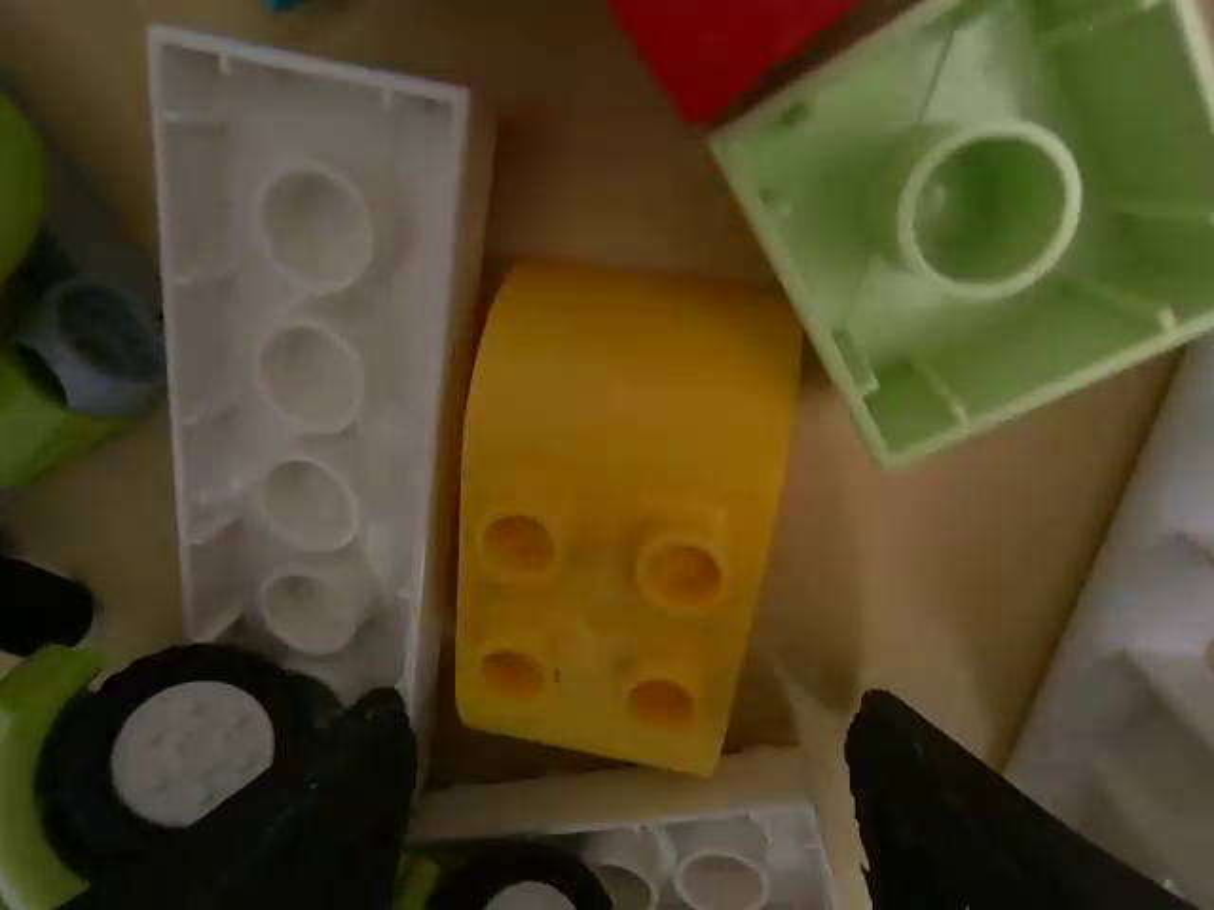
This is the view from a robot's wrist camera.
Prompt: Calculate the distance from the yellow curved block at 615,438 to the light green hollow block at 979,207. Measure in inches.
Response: 1.5in

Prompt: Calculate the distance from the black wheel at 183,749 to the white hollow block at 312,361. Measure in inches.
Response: 1.8in

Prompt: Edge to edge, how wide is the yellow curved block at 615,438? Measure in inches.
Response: 1.2in

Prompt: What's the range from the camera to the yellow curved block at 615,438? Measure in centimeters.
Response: 7.1cm

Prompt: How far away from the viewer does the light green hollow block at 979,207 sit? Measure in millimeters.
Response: 65mm

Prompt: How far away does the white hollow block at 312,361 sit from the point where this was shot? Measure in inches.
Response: 3.2in

